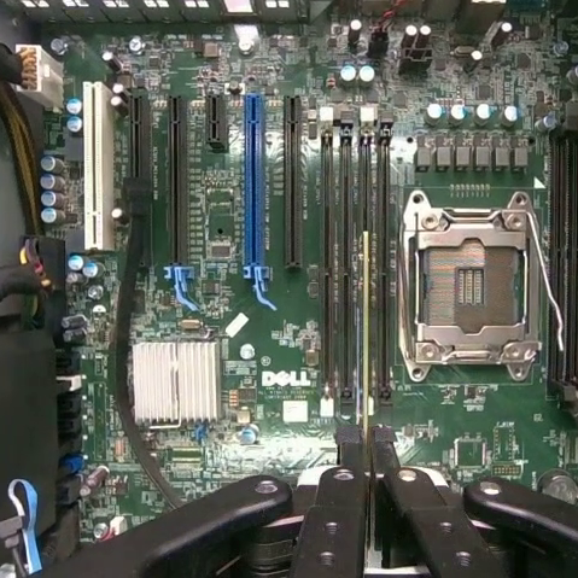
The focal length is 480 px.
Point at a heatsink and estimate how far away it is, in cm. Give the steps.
Position in the image: (175, 374)
Edge pixels: (133, 383), (219, 383)
Apparent span = 219 - 133 = 86 px
Physical span ≈ 4.5 cm
Distance from the camera = focal length · physical span / apparent span = 480 · 4.5 / 86 = 25.1 cm
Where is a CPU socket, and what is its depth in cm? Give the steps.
Position in the image: (471, 282)
Edge pixels: (470, 363), (471, 208)
Apparent span = √((471 - 470)² + (363 - 208)²) = 155 px
Physical span ≈ 8.3 cm
Distance from the camera = focal length · physical span / apparent span = 480 · 8.3 / 155 = 25.7 cm
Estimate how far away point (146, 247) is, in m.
0.254
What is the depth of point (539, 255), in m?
0.248
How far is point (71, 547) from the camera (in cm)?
25.2
